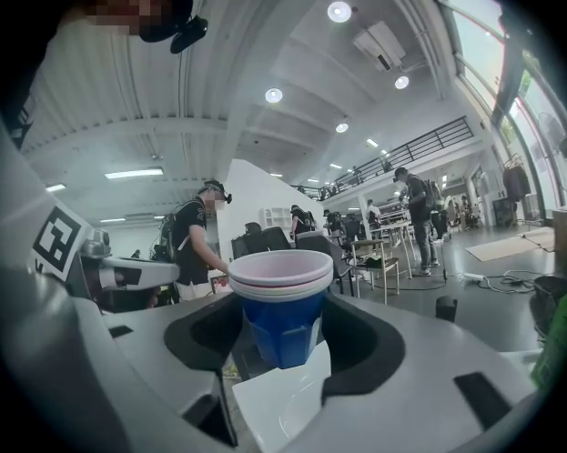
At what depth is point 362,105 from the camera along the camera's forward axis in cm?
386.6

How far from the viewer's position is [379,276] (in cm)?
175.7

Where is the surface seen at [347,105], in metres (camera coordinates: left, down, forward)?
(-2.507, -4.816, 4.036)

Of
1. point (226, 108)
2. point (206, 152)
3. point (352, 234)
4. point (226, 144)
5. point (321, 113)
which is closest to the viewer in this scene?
point (226, 108)

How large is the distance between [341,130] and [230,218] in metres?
5.182

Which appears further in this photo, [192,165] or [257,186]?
[257,186]

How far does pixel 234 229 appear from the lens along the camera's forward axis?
327.1 cm

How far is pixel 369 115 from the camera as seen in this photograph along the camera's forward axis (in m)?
4.144

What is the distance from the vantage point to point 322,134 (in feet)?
18.620

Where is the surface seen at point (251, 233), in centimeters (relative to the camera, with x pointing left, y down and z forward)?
(45.7, 9.8, 193.8)

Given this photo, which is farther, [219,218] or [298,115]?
[298,115]

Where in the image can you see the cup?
(283, 304)

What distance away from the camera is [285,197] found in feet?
14.902

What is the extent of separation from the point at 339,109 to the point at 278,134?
2.892m

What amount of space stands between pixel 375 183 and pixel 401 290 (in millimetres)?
4845

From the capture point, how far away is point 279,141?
6.044 meters

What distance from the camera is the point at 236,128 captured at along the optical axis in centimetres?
155.6

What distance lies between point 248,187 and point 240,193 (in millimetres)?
352
